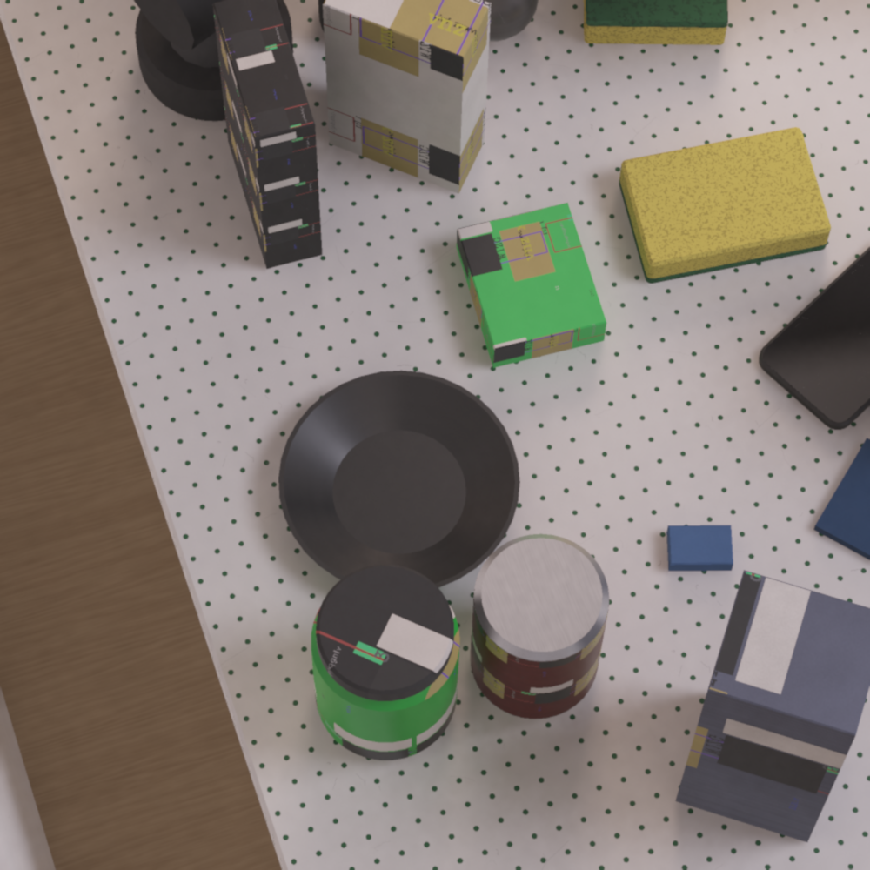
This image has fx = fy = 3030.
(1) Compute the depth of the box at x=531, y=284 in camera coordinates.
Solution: Approximately 1.81 m.
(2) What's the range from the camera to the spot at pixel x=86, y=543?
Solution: Close to 2.43 m.
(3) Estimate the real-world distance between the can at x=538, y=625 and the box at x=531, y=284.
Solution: It comes to 0.26 m.
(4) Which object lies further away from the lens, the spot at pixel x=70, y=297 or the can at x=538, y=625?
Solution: The spot at pixel x=70, y=297, I'd say.
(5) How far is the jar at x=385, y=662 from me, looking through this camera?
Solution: 1.63 m, roughly.
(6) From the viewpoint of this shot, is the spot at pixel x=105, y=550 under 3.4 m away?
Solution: Yes.
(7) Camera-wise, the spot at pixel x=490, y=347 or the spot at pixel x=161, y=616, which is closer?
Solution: Closer: the spot at pixel x=490, y=347
